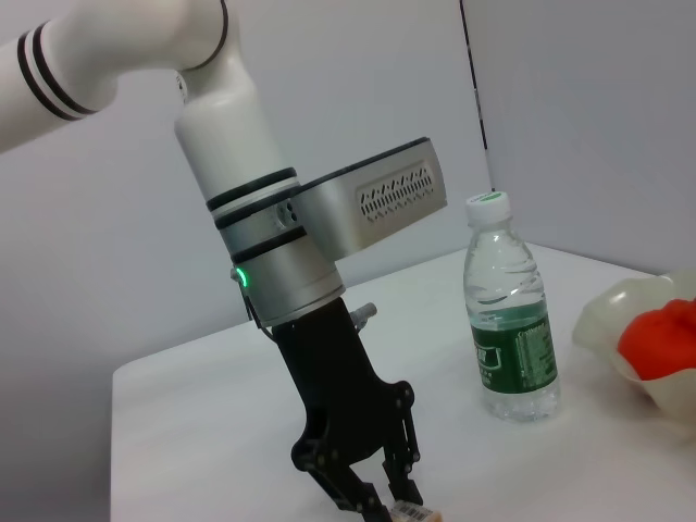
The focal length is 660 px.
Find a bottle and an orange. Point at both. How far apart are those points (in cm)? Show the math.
Bottle: at (511, 326), depth ≈ 49.3 cm
Orange: at (657, 333), depth ≈ 49.5 cm
Gap in the image plane ≈ 10.8 cm
Depth gap = 49.5 - 49.3 = 0.2 cm
Straight-line distance = √(gap in the image plane² + depth gap²) = √(10.8² + 0.2²) = 10.8 cm
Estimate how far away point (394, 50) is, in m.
0.91
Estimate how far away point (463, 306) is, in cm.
79.2
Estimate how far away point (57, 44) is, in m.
0.38
